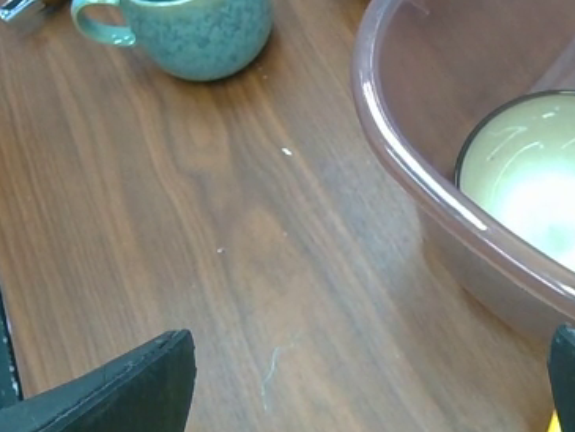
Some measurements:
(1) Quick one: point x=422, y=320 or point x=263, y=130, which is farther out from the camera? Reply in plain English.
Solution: Of point x=263, y=130 and point x=422, y=320, the one sitting further away is point x=263, y=130.
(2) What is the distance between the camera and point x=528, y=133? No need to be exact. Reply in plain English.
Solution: Measured from the camera, point x=528, y=133 is 365 millimeters away.
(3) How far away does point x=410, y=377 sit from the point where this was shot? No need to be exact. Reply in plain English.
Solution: Along the camera's viewing axis, point x=410, y=377 is 368 millimeters out.
